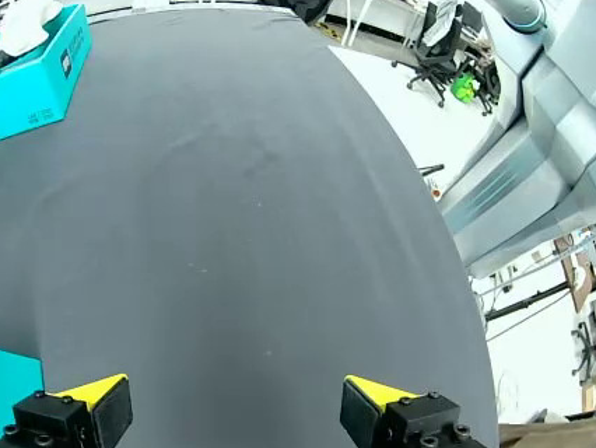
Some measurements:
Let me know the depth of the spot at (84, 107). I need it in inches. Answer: about 16.4 in
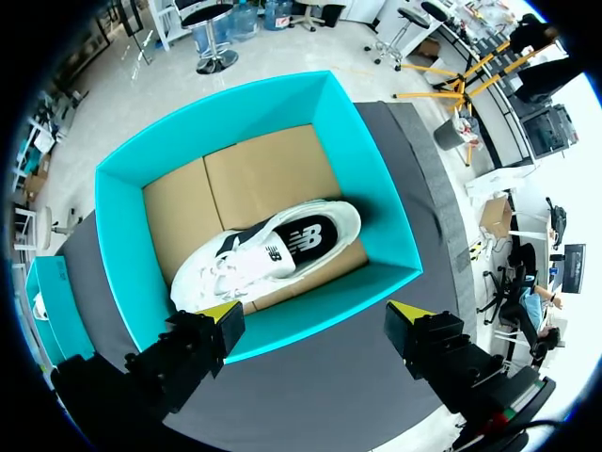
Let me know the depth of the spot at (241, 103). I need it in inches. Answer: about 8.2 in
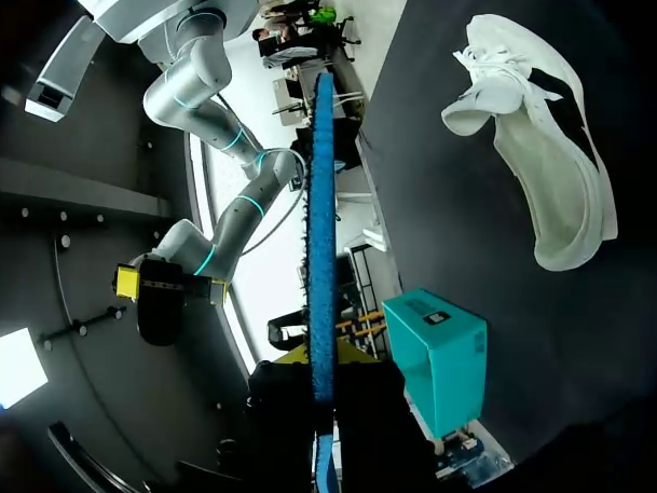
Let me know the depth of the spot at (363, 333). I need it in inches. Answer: about 108.5 in
